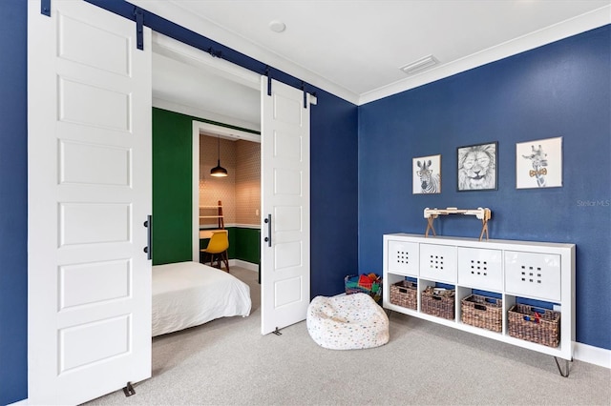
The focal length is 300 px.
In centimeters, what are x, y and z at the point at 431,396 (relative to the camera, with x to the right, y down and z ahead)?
(82, 126, 192)

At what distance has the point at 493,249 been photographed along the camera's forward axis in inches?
98.7

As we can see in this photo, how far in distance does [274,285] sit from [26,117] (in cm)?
223

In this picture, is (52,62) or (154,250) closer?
(52,62)

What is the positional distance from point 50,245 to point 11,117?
2.47 feet

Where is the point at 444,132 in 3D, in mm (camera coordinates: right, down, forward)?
(1535, -775, 3279)

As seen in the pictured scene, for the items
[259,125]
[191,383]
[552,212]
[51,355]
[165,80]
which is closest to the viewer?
[51,355]

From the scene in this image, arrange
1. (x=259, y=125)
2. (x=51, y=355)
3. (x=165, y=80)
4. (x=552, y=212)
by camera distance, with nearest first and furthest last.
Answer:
(x=51, y=355)
(x=552, y=212)
(x=165, y=80)
(x=259, y=125)

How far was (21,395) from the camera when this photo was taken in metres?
1.71

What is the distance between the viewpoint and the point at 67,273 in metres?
1.79

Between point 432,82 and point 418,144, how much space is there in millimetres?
700

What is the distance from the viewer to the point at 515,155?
2.77 meters

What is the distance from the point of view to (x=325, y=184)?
3.60 metres

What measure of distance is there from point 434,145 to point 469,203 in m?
0.75

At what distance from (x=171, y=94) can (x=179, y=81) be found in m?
0.48

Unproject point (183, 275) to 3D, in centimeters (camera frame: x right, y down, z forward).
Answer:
(-138, 83, 336)

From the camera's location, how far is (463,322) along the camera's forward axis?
2.68 m

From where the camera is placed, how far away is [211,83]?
3576 mm

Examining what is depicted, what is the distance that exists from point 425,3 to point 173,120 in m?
3.45

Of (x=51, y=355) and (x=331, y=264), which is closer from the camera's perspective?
(x=51, y=355)

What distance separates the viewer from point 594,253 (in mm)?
2369

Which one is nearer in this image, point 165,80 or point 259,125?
point 165,80

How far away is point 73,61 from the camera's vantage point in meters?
1.82
